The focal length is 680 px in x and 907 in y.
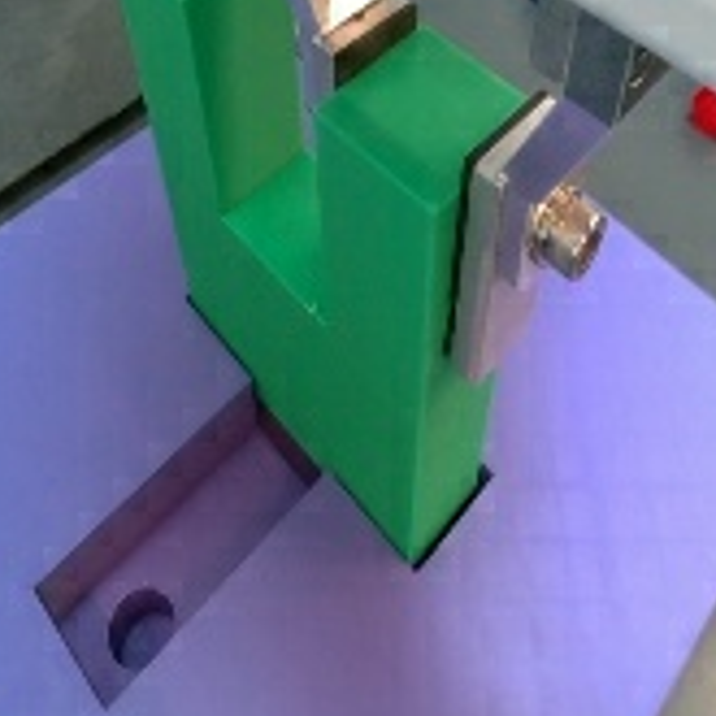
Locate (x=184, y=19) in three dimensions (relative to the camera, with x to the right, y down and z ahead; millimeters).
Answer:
(-38, -56, 155)

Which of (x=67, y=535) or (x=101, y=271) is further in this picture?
(x=101, y=271)

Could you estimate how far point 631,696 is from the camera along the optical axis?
0.17 metres

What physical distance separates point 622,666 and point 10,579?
16.1 cm

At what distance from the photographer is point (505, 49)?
39.4 cm

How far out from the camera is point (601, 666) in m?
0.17

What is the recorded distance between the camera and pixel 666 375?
216 mm

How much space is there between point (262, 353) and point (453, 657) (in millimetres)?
85

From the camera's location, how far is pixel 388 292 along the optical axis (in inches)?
5.48

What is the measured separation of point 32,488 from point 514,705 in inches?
5.45

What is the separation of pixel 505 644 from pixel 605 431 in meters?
0.06

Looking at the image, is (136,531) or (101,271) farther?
(101,271)

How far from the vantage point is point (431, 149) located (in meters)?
0.12

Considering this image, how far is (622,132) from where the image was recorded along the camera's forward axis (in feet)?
1.19

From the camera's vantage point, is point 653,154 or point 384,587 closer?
point 384,587

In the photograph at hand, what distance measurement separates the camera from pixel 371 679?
16.8cm

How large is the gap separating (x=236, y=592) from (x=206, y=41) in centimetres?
10.3

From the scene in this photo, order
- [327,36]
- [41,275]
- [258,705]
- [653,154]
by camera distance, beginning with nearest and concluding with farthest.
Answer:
[327,36] < [258,705] < [41,275] < [653,154]

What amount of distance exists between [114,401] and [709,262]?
0.27m

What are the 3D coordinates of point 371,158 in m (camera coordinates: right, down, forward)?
(0.003, -0.027, 0.126)

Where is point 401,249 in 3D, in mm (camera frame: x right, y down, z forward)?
(8, -15, 130)

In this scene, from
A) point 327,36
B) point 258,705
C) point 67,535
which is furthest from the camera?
point 67,535

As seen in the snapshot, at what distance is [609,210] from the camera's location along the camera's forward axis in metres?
0.33
